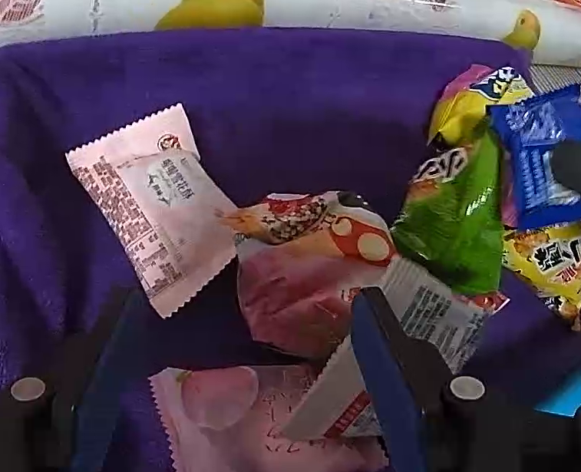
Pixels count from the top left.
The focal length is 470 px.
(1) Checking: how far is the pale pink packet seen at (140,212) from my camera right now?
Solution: ~173 mm.
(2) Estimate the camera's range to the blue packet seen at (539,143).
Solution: ~173 mm.
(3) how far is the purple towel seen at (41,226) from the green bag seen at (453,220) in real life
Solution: ~162 mm.
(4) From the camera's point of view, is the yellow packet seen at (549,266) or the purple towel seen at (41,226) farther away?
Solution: The yellow packet.
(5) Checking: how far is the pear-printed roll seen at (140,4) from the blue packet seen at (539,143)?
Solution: ~181 mm.
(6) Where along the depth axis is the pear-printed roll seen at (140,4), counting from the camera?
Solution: ~181 mm.
